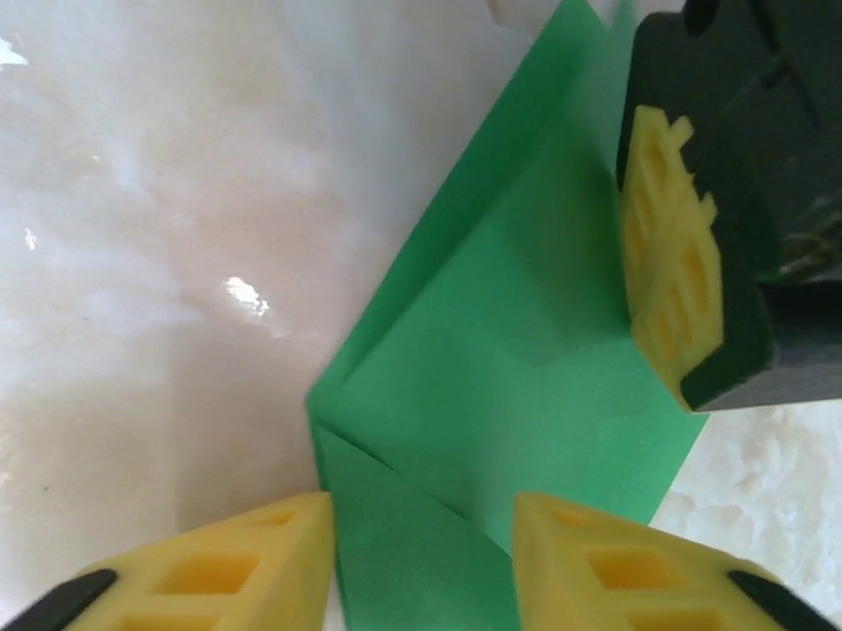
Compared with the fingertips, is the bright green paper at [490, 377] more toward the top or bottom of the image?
top
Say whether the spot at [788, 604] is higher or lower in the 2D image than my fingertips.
lower
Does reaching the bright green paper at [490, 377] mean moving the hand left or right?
right
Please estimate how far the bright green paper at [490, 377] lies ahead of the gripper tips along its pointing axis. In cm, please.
2.1
